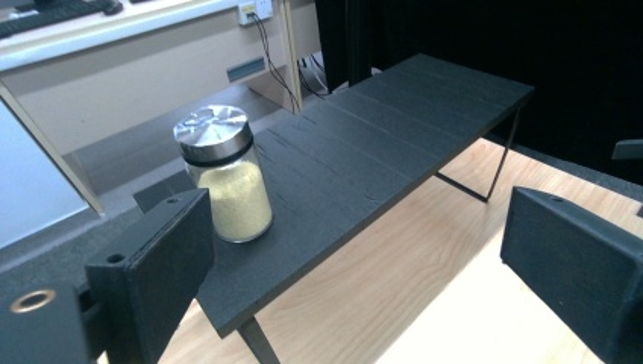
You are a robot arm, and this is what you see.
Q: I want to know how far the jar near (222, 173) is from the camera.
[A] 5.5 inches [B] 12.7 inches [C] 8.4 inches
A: C
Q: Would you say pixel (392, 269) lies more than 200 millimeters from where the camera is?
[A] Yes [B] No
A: A
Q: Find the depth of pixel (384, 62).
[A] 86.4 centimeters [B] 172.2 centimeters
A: B
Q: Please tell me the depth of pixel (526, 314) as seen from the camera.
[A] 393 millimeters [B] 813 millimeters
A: A
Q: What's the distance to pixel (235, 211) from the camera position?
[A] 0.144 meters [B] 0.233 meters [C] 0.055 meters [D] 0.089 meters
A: B
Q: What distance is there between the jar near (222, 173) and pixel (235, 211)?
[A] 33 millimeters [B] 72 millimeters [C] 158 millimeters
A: A
